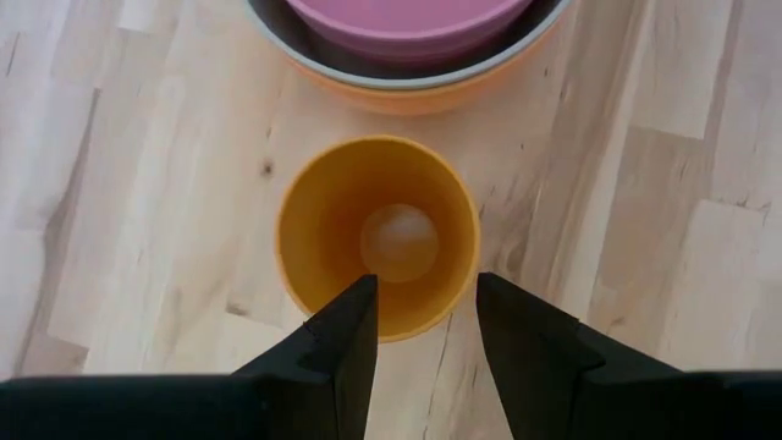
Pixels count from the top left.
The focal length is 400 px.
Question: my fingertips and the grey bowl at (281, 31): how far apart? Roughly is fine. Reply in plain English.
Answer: Estimated at 14 centimetres.

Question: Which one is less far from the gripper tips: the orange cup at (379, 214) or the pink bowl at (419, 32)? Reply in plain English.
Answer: The answer is the pink bowl.

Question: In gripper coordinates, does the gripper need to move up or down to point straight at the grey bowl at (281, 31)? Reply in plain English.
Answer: It's up.

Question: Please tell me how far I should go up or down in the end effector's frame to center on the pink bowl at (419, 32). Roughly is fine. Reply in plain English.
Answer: Move 7 centimetres up.

